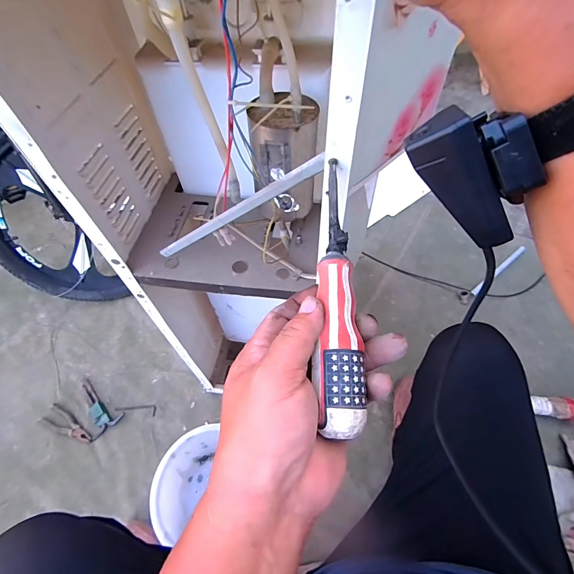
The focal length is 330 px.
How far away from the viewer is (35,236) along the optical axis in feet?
4.054

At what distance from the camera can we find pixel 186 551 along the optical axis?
0.173 m

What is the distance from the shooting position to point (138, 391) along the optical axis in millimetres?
932

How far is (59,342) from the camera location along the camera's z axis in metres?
1.032

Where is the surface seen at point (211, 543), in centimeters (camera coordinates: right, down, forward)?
(-3.8, 13.0, 16.9)

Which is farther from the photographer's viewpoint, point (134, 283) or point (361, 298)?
point (361, 298)

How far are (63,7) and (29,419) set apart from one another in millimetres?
999

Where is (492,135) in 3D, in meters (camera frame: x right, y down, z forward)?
(0.091, -0.067, 0.147)

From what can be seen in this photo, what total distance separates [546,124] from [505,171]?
2.2 centimetres

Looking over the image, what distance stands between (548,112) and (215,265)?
386 mm

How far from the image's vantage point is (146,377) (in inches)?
37.63

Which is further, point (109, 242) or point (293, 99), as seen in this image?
point (109, 242)

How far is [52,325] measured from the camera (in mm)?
1062

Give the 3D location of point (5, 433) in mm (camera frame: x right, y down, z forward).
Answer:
(-765, 398, 903)

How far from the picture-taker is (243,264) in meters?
0.456

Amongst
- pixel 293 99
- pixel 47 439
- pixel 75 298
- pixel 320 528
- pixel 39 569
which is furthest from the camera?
pixel 75 298

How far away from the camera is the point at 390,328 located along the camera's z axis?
38.76 inches

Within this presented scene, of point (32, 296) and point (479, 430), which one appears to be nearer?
point (479, 430)

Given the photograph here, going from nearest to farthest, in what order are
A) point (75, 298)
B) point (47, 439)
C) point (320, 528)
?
point (320, 528), point (47, 439), point (75, 298)

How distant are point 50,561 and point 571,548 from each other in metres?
0.897

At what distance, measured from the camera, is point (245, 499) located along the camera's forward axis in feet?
0.556

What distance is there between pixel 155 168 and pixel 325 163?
35.3 cm

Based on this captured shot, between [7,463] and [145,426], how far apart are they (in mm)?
373
